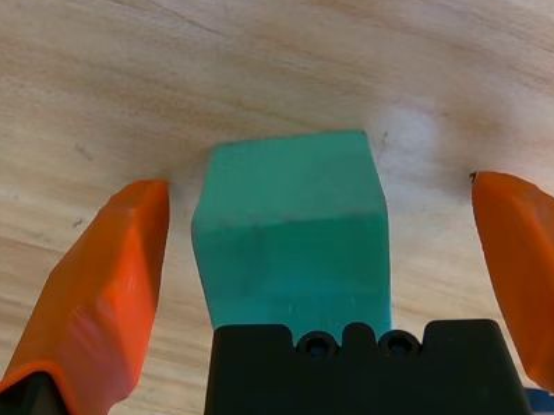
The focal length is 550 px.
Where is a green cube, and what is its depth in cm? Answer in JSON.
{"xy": [289, 232], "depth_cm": 11.0}
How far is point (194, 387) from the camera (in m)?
0.193
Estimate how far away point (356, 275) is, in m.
0.114
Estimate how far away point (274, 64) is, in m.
0.138
